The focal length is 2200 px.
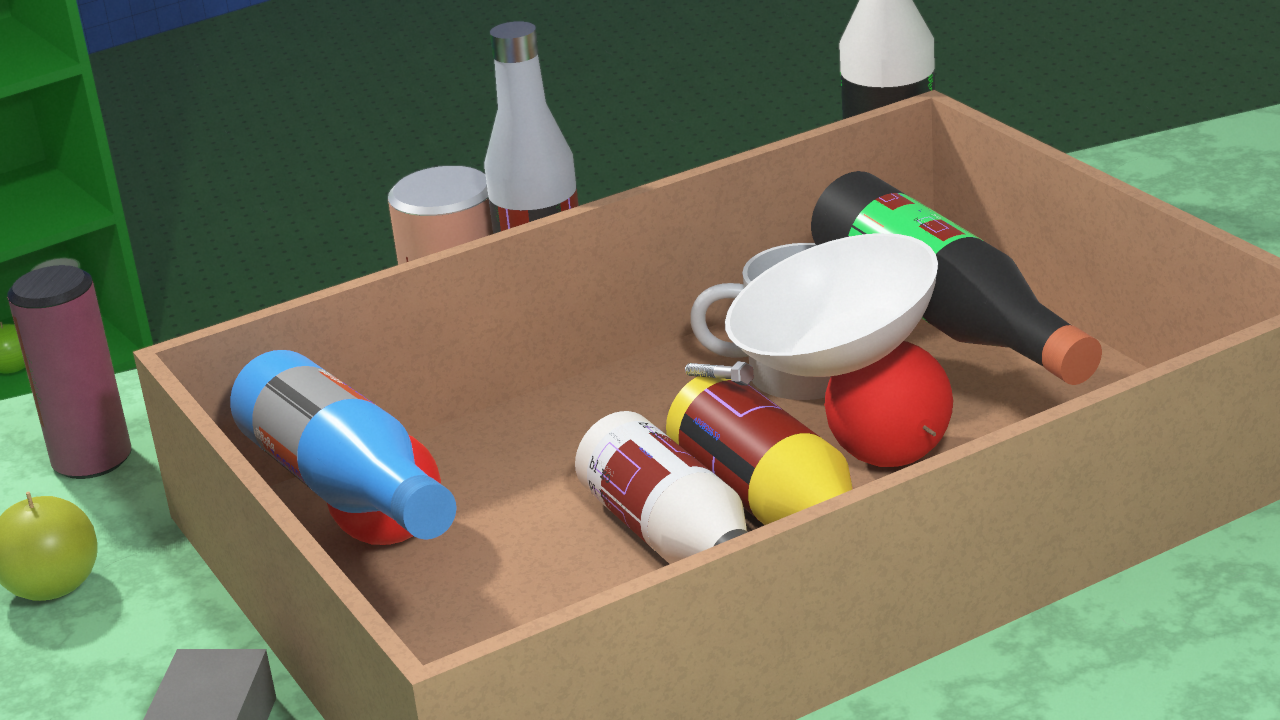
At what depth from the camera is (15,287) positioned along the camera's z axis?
1.39 m

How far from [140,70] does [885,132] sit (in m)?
3.27

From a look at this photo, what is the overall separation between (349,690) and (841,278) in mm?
422

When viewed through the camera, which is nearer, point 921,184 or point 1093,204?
point 1093,204

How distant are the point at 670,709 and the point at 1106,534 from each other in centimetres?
28.5

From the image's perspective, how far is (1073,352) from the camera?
1248 millimetres

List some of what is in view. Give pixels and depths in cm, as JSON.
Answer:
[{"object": "bottle", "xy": [756, 448], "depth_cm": 128.1}, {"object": "can", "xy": [70, 371], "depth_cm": 139.4}]

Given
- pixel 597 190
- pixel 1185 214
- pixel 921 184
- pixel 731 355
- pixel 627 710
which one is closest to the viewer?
pixel 627 710

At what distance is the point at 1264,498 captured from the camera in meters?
1.29

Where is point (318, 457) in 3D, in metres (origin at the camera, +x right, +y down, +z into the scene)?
(-0.176, 0.053, 1.204)

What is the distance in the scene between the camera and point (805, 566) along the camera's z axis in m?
1.12

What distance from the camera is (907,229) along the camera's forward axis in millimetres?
1349

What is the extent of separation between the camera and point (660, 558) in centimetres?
129.6

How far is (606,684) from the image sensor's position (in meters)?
1.08

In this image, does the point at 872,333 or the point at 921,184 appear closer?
the point at 872,333

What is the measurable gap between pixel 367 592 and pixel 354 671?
0.616ft

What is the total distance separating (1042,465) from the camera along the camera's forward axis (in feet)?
3.88

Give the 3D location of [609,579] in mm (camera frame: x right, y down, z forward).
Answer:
(-18, 128, 1282)
